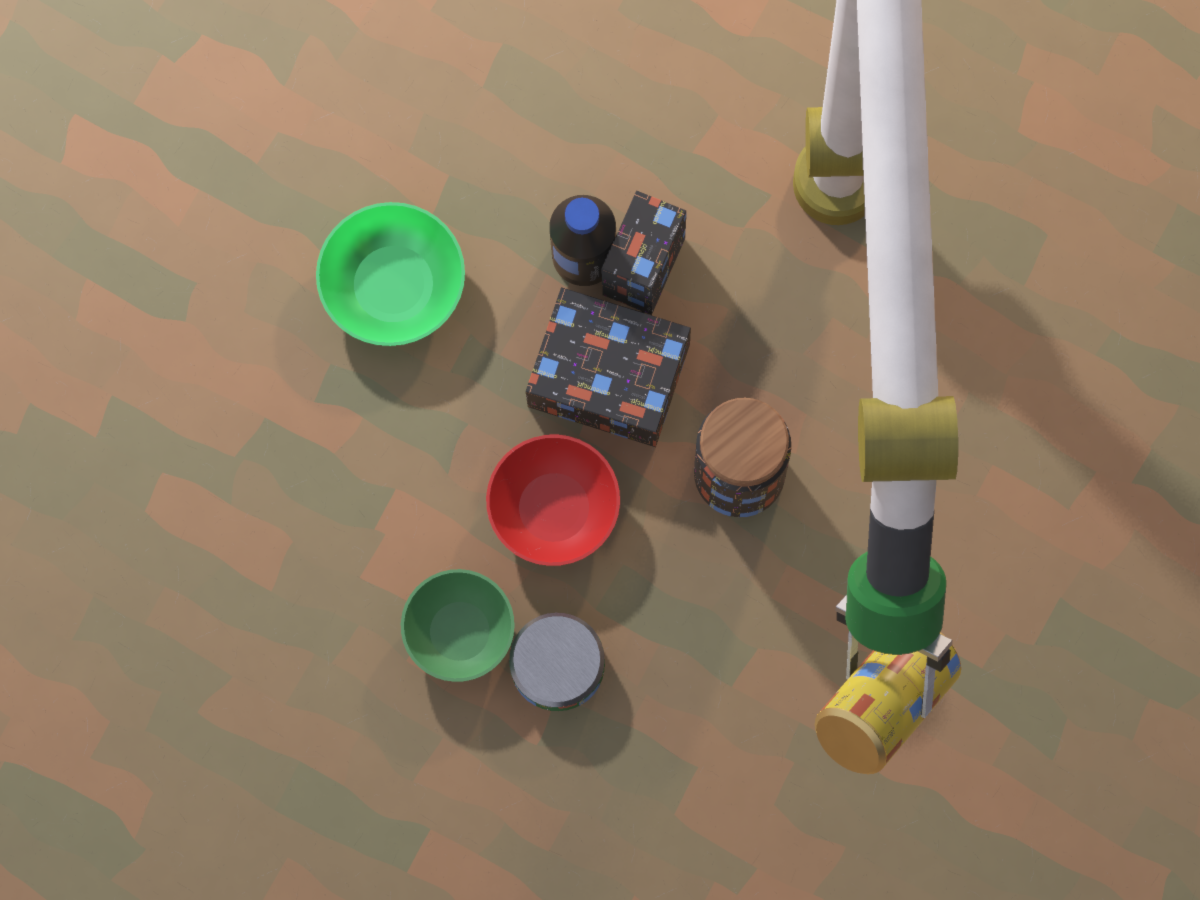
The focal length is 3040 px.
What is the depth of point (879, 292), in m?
2.22
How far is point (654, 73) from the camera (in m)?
2.86
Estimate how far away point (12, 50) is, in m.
2.88
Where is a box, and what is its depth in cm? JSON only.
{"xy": [608, 367], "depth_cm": 273.8}
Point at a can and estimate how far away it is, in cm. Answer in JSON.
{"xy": [879, 709], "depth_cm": 237.2}
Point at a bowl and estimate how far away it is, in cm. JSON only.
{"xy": [553, 500], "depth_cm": 277.0}
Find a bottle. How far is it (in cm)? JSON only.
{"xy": [581, 238], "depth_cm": 271.5}
